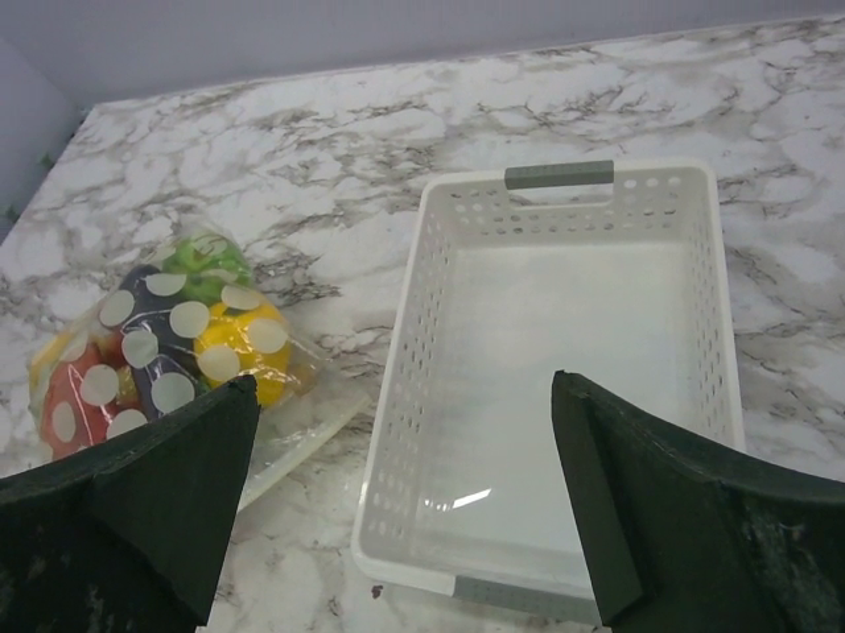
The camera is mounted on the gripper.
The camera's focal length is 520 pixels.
The approach depth from the fingertips to the white basket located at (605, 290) is about 8.1 inches.
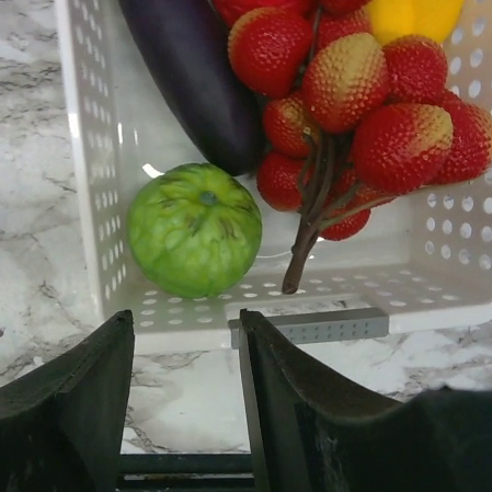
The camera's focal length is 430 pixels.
The approach depth from the fingertips to the white basket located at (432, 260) is about 3.7 inches.
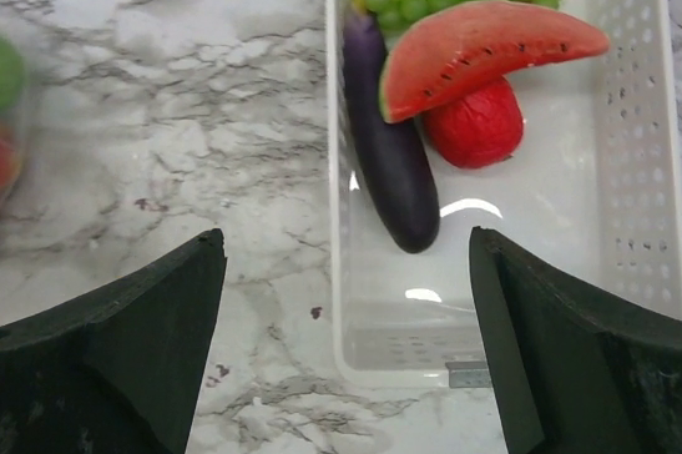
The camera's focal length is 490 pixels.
The approach depth from the fingertips to the white basket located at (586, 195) is about 5.8 inches.
